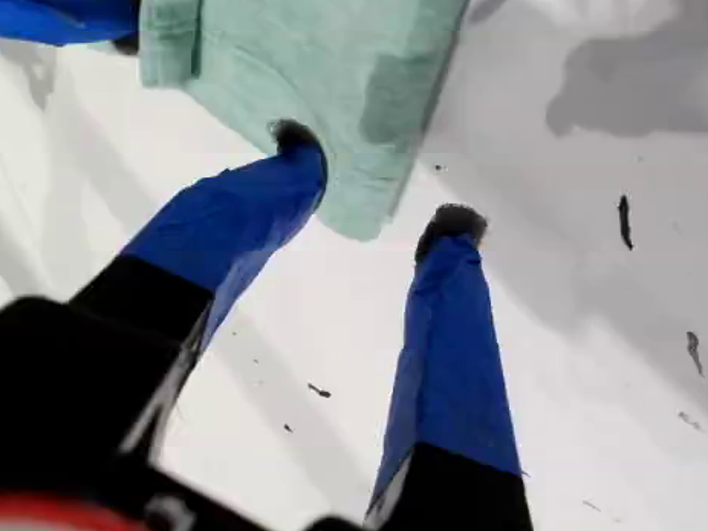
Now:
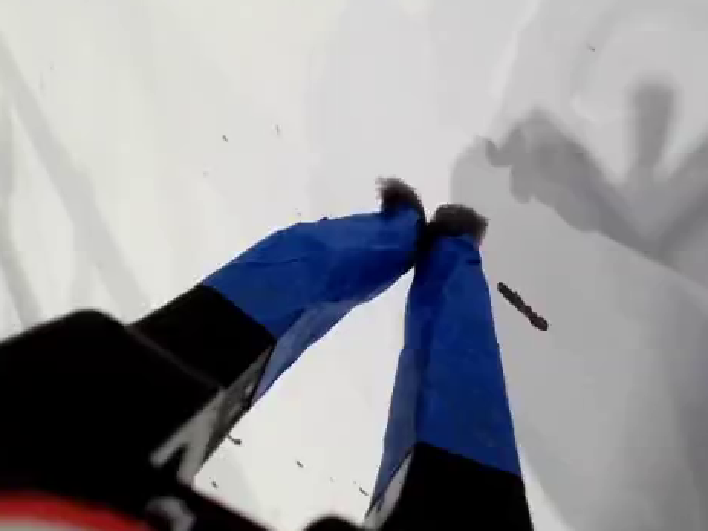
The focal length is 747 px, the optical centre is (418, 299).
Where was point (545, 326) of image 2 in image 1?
out of view
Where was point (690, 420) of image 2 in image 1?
out of view
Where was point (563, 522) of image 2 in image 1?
out of view
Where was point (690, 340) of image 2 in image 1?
out of view
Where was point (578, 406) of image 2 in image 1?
out of view
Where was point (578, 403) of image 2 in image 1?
out of view
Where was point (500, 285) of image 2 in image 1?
out of view
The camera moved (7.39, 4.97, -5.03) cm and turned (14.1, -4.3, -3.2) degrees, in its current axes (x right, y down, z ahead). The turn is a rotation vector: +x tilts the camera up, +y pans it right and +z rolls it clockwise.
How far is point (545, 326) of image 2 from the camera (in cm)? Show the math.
Match in image 1: out of view, so can't triangulate
Depth: about 20.2 cm
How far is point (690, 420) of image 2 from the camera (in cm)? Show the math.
Match in image 1: out of view, so can't triangulate
Depth: about 17.5 cm
